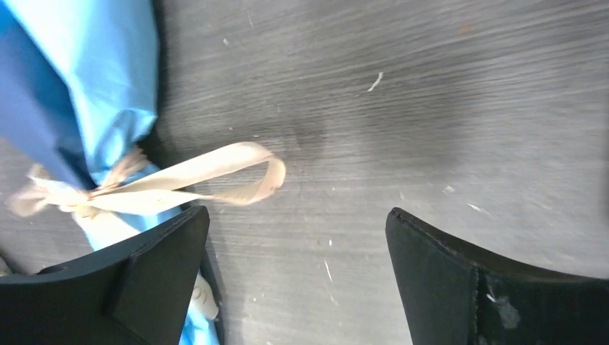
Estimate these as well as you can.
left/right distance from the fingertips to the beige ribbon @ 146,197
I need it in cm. Roughly 10.1 cm to the left.
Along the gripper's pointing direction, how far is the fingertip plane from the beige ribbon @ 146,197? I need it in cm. Roughly 4.2 cm.
